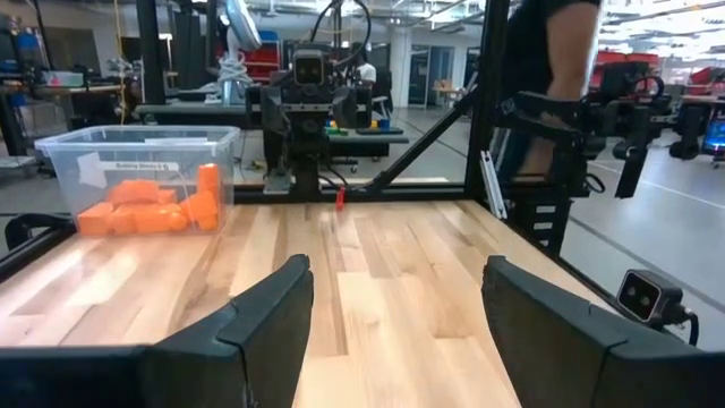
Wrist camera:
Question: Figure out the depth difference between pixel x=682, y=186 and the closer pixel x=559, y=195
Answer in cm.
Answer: Approximately 336 cm

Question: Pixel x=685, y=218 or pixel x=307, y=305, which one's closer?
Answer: Pixel x=307, y=305

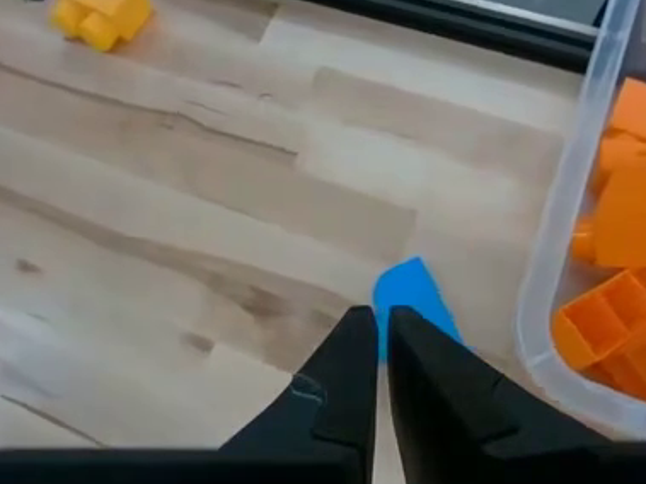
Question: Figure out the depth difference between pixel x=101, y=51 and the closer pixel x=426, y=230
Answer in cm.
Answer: Approximately 8 cm

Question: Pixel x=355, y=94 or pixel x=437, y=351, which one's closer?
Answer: Pixel x=437, y=351

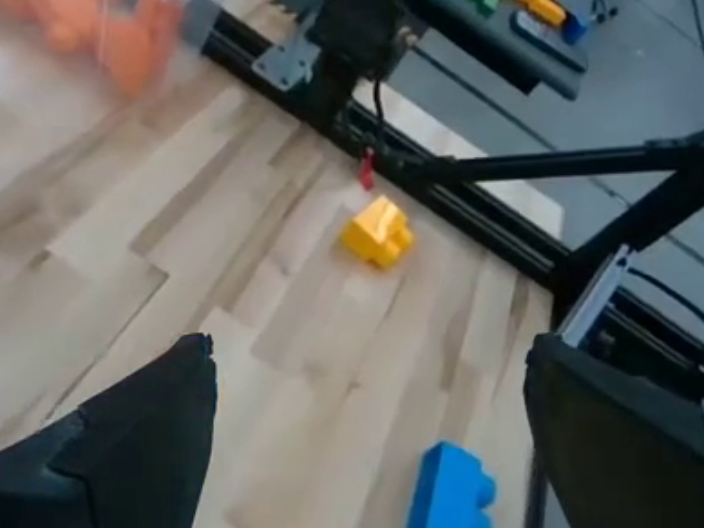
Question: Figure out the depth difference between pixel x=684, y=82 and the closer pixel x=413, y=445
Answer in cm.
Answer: Approximately 385 cm

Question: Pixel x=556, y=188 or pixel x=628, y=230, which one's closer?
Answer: Pixel x=628, y=230

